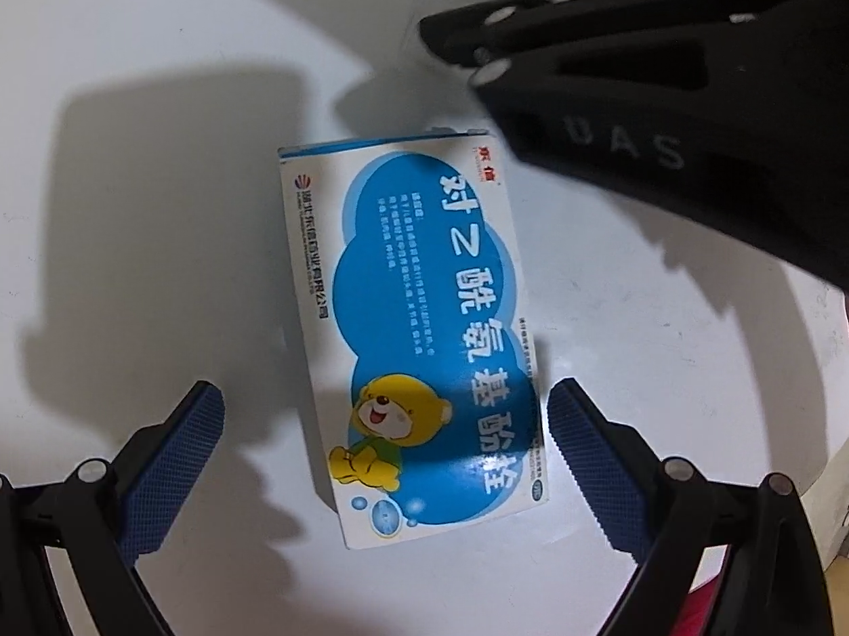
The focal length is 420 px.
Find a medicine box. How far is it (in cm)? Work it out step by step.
Pixel: (412, 341)
Edges: (305, 352), (524, 318)
Apparent size = √((524 - 305)² + (352 - 318)²) = 222 px
Actual size ≈ 5.9 cm
Depth = focal length × actual size / apparent size = 420 × 5.9 / 222 = 11.2 cm
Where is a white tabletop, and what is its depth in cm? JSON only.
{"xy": [83, 36], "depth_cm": 12.3}
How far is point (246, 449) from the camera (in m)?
0.120
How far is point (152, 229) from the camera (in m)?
0.122
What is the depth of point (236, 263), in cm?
12.3
